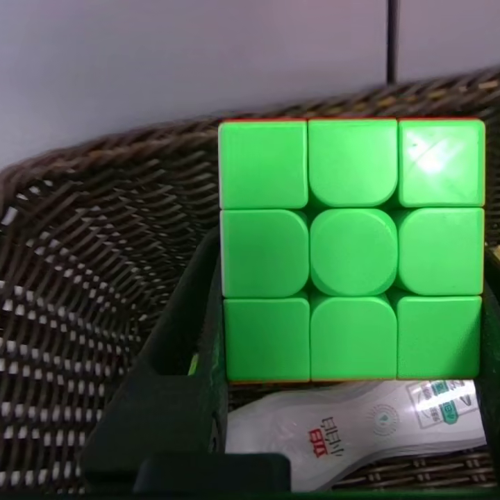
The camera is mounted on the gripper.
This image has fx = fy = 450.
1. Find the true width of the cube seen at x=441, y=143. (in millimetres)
Approximately 17 millimeters.
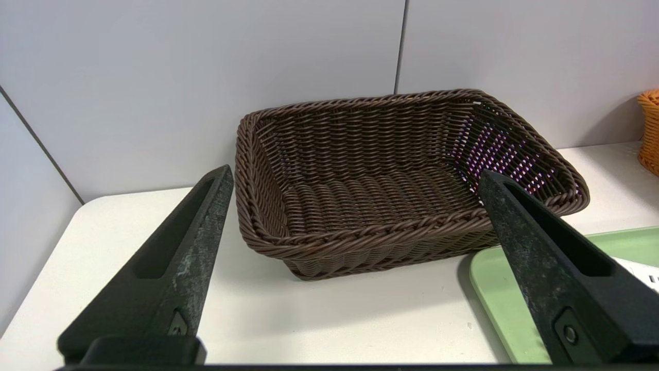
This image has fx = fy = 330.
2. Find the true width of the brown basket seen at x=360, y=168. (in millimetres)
Approximately 189 millimeters.
